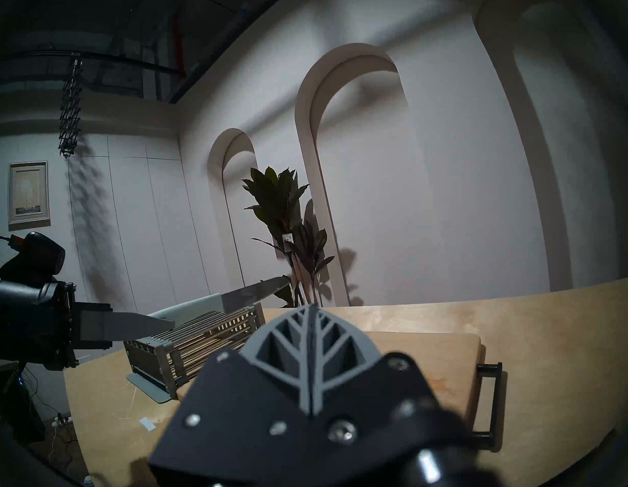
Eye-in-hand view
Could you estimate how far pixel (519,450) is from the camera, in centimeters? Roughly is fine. about 14 cm
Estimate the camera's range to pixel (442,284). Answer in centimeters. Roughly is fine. about 153 cm
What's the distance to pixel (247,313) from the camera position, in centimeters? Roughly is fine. about 51 cm
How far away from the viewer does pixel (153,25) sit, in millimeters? about 2405 mm
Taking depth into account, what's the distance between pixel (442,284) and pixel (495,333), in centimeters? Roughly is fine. about 133 cm
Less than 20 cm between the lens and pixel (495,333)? nope
